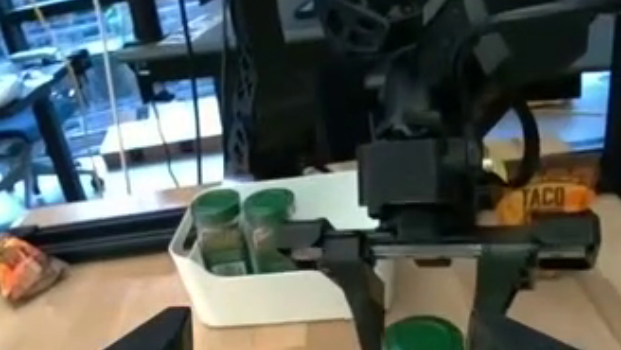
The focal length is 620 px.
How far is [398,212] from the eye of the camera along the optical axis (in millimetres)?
355

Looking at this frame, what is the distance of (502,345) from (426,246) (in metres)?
0.269

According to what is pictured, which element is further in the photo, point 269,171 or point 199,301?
point 269,171

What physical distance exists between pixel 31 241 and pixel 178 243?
293 mm

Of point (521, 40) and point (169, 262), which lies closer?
point (521, 40)

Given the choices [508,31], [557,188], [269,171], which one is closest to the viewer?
[508,31]

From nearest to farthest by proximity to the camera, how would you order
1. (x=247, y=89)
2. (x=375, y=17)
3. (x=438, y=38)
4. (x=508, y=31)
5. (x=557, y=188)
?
(x=508, y=31) < (x=438, y=38) < (x=375, y=17) < (x=557, y=188) < (x=247, y=89)

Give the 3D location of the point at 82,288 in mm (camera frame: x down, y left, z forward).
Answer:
(123, 249, 642)

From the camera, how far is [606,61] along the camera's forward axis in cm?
84.5

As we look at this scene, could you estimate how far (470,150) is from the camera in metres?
0.322

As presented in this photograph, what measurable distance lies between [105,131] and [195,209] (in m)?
2.881

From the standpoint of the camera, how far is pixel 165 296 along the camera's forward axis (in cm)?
60.8

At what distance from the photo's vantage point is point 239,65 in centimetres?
61.4

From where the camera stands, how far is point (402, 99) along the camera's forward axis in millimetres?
383

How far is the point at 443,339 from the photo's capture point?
338 millimetres

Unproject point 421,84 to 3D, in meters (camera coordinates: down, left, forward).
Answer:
(-0.051, -0.063, 0.366)

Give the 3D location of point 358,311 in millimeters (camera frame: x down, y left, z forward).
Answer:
(81, -28, 360)

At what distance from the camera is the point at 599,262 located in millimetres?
563

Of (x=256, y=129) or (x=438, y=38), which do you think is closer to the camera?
(x=438, y=38)

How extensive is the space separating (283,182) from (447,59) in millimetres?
305

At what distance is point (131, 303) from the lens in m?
0.606

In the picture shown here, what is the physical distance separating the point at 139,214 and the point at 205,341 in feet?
0.858

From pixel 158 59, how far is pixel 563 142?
2.096 feet
